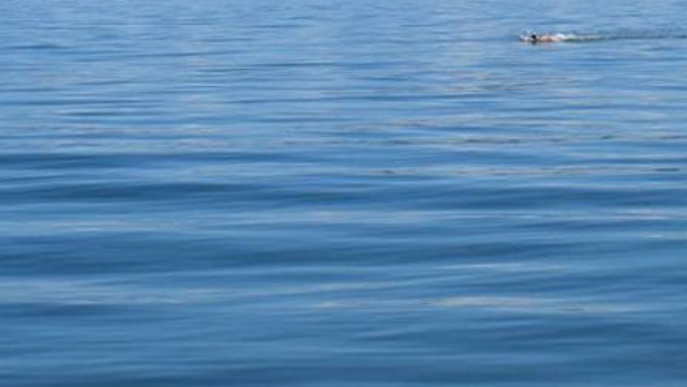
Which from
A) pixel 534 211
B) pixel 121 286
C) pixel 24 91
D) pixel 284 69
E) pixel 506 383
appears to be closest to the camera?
pixel 506 383

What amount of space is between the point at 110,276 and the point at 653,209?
777 cm

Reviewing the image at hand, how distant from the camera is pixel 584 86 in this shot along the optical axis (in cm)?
5072

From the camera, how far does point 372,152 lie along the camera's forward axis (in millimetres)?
31977

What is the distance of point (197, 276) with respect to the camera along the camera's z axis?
60.9 feet

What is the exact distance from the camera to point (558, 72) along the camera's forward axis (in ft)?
192

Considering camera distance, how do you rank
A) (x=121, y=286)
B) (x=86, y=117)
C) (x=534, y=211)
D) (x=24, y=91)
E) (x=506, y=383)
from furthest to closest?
1. (x=24, y=91)
2. (x=86, y=117)
3. (x=534, y=211)
4. (x=121, y=286)
5. (x=506, y=383)

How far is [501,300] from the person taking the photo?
56.0 feet

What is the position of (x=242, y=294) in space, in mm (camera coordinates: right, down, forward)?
(-907, 906, 17548)

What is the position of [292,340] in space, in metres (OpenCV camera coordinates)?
(-0.40, 1.15, 15.19)

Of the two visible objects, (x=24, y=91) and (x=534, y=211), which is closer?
(x=534, y=211)

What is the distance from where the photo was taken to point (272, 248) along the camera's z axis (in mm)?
20524

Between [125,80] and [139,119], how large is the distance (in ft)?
50.4

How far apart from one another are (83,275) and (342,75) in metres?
37.9

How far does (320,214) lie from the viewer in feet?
77.3

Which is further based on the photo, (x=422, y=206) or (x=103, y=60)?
(x=103, y=60)

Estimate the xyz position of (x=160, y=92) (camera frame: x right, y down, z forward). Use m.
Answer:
(-4.56, -2.50, 48.30)

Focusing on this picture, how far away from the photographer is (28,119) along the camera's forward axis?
39.5 metres

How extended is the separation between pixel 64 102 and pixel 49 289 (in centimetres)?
2745

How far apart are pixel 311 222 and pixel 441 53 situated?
52618mm

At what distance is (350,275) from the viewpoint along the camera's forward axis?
1864 centimetres

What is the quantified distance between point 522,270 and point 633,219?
4.30 m

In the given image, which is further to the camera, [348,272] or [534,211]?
[534,211]
